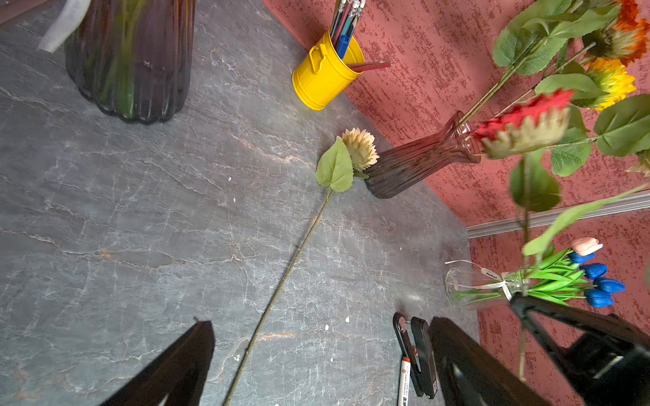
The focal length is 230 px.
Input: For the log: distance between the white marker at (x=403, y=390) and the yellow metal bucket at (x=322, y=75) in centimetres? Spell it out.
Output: Fifty-six centimetres
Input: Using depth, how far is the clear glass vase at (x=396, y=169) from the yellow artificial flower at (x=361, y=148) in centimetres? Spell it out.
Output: Nine centimetres
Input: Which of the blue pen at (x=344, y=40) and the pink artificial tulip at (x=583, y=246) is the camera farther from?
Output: The pink artificial tulip
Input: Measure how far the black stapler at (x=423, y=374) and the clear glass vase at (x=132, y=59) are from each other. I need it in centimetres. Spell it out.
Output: Sixty-two centimetres
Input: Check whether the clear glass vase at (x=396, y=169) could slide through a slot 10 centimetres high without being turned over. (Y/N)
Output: N
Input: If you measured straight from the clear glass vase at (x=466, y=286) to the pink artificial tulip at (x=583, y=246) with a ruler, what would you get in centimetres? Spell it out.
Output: Twenty-five centimetres
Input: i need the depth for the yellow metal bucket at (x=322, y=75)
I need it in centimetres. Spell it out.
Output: Forty-one centimetres
